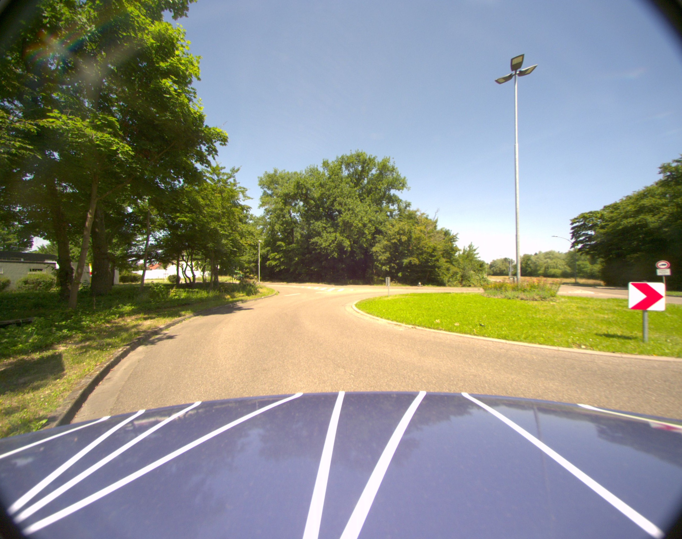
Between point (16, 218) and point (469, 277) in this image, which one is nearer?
point (16, 218)

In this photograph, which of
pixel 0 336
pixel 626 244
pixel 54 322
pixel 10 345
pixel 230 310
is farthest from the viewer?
pixel 626 244

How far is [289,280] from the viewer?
37688mm

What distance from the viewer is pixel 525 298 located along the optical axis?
9037mm

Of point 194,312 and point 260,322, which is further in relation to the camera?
point 194,312

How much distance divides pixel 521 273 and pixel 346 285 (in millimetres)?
21850

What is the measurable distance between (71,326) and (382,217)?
96.4 feet

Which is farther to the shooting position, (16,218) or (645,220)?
(645,220)

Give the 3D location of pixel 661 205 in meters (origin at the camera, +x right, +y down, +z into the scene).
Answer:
(31.62, -6.60, 23.71)

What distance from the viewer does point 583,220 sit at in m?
34.1

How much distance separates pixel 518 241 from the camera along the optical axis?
1011cm

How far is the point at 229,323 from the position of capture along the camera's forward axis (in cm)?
815

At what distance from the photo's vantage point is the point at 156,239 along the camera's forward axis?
19.9 metres

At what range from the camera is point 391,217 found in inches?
1378

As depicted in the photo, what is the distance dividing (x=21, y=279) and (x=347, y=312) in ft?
90.5

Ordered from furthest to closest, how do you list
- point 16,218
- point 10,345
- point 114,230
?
point 114,230 > point 16,218 > point 10,345

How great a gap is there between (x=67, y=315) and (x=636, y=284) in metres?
48.0

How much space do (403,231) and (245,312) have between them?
21.3 meters

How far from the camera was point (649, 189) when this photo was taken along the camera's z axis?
992 inches

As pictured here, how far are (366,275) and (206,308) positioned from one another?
146 feet

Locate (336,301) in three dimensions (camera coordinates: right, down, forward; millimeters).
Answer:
(-319, 1696, 13711)

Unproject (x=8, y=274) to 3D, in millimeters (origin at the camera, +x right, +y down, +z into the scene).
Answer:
(-25667, 140, 18406)

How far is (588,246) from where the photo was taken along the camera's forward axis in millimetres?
33374
